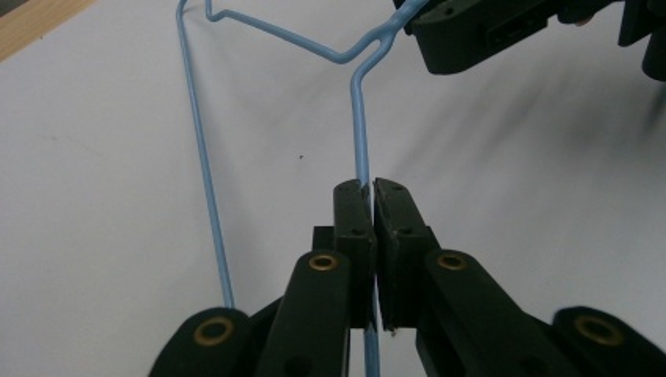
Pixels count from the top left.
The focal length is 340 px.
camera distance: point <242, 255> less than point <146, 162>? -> yes
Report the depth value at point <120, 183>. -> approximately 8.1 inches
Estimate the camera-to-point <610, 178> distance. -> approximately 7.6 inches
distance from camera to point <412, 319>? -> approximately 2.8 inches
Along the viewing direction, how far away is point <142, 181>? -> approximately 8.1 inches
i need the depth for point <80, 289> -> approximately 7.0 inches
